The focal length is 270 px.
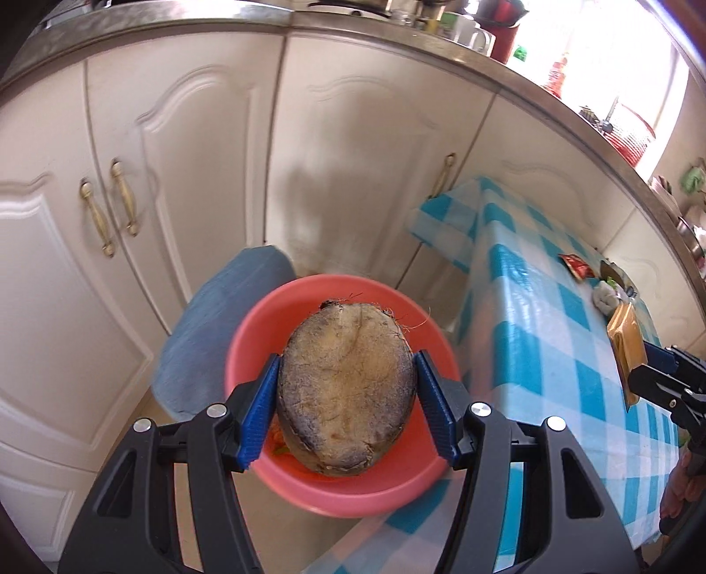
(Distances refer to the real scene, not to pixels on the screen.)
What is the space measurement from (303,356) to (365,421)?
0.04 meters

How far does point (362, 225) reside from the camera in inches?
25.38

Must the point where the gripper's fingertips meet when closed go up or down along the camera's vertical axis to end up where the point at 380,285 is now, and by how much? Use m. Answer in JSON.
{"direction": "up", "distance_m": 0.038}

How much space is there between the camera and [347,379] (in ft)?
0.34

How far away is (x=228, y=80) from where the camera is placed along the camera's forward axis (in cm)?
32.8

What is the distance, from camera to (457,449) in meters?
0.06

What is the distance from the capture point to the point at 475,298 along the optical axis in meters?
0.28

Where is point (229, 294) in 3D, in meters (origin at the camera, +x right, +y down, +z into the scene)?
(-0.130, 0.006, 0.275)

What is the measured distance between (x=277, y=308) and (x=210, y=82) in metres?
0.39

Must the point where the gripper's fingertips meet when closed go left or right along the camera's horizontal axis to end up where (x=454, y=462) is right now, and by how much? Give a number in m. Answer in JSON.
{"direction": "right", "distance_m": 0.031}

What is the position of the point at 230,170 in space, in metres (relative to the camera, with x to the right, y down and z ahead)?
(-0.246, -0.246, 0.488)

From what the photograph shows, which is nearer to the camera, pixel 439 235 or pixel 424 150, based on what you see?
pixel 424 150

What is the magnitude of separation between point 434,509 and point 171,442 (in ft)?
0.62

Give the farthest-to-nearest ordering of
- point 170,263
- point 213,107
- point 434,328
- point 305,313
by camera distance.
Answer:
point 170,263 → point 213,107 → point 305,313 → point 434,328

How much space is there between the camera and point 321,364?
11.0 centimetres

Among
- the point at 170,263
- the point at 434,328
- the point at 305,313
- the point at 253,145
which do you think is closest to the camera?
the point at 434,328

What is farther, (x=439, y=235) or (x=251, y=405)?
(x=439, y=235)

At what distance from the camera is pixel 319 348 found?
0.12 meters

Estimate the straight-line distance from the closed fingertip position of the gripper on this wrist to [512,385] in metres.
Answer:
0.12

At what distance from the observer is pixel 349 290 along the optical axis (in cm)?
28.7

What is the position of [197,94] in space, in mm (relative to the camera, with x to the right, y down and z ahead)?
(-236, -303, 291)

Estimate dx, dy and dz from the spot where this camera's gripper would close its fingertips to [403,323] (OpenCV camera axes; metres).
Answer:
(0.060, 0.003, 0.157)

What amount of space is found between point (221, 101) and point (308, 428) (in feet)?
1.64

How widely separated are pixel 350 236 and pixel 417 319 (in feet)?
1.44

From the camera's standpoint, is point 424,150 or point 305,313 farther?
point 424,150

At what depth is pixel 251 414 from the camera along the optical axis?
0.08 m

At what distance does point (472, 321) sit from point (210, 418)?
0.27 m
